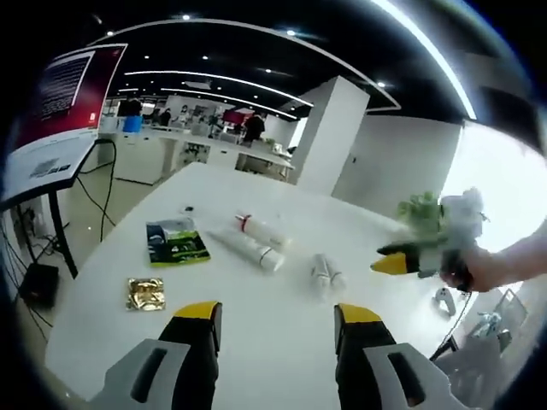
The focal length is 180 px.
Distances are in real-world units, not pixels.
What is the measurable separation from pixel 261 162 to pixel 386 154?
92.14 inches

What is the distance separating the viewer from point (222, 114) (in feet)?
14.21

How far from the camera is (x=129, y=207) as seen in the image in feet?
4.96

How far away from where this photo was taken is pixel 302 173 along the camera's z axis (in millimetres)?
2808

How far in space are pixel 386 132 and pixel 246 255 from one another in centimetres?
352.7

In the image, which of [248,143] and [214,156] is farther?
[248,143]

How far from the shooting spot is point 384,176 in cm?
267.5

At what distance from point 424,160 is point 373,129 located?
1.37 metres

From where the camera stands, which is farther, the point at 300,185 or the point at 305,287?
the point at 300,185

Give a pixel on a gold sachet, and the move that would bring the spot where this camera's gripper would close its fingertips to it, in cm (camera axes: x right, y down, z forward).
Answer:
[145, 293], offset (-19.8, 5.5, 7.6)

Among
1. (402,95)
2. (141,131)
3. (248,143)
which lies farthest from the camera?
(248,143)

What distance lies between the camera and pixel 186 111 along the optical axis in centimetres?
432.9

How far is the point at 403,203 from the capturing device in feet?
3.23

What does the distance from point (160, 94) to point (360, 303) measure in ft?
23.43

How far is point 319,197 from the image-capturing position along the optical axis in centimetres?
114.2

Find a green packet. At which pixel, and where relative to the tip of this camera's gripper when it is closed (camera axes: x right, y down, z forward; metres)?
[175,243], offset (-0.208, -0.008, 0.196)

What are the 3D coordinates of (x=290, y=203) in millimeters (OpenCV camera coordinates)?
(46, -85, 805)

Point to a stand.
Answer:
[60, 229]

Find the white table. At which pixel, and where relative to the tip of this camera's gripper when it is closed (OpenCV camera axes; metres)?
(256, 342), offset (-0.029, 0.113, 0.083)

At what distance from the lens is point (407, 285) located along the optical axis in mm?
469

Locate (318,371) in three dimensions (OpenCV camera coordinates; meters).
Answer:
(0.053, 0.205, 0.182)
